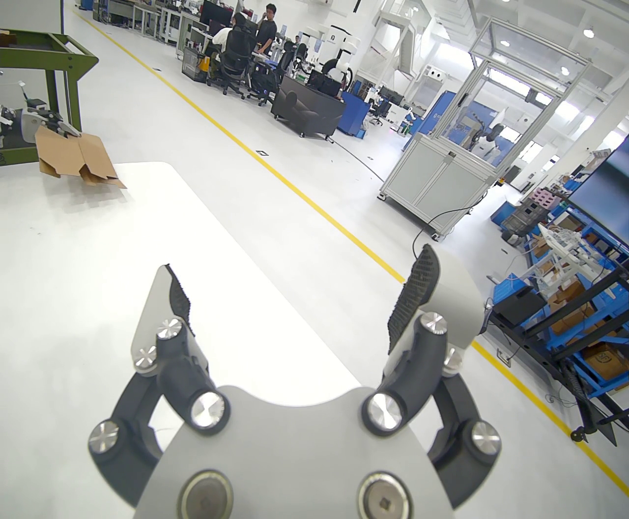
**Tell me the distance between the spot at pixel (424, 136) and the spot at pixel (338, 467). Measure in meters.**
Around 3.070 m

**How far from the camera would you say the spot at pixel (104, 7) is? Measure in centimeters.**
Around 385.3 cm

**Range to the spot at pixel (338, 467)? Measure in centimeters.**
Around 5.0 cm

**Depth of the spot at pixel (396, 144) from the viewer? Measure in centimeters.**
Around 585.9 cm

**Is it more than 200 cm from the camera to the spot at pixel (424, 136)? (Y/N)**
Y

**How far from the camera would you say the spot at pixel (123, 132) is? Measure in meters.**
Around 1.883 m

